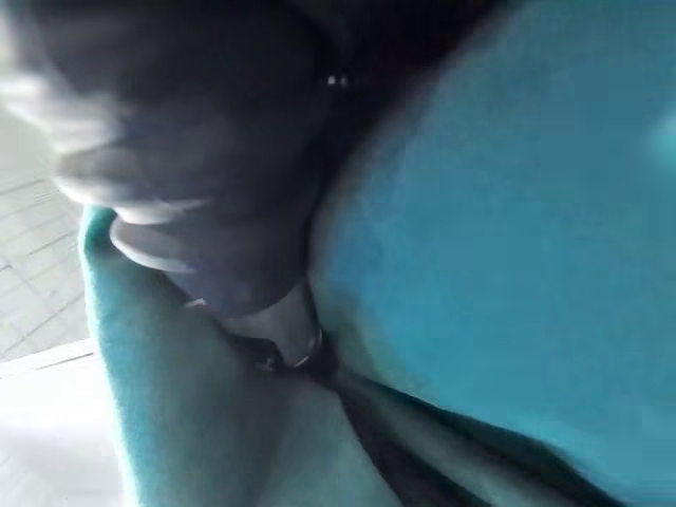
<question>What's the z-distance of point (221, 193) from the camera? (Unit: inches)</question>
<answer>The depth is 2.4 in.</answer>
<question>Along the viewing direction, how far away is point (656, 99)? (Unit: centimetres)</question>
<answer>I'd say 6.5 cm.</answer>
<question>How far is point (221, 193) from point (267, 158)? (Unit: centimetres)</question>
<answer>It comes to 1.1 cm.</answer>
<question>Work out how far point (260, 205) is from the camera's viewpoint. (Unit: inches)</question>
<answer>About 2.6 in from the camera.</answer>
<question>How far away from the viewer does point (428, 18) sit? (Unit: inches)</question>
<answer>Depth: 2.7 in.</answer>
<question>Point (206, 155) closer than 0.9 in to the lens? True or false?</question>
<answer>False</answer>
